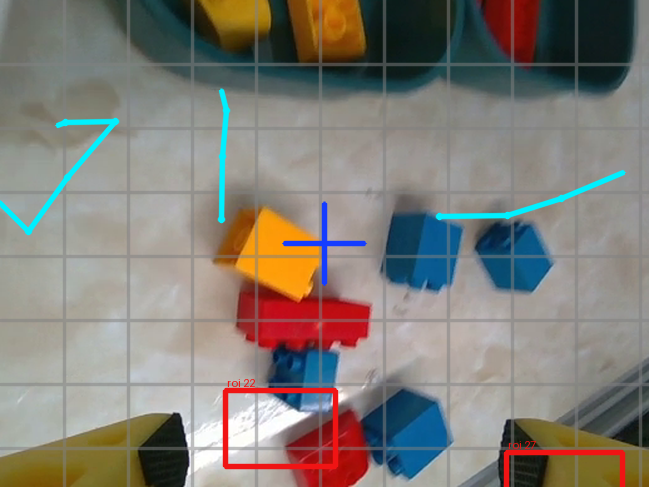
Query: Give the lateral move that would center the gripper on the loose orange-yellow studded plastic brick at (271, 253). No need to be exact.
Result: Taken left-right from the claw, the loose orange-yellow studded plastic brick at (271, 253) is located 3 centimeters to the left.
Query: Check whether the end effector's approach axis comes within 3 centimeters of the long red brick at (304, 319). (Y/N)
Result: N
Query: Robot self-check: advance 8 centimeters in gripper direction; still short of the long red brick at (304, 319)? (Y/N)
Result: Y
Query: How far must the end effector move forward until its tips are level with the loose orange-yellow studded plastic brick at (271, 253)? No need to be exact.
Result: To be level with the loose orange-yellow studded plastic brick at (271, 253), the gripper must still advance 14 centimeters.
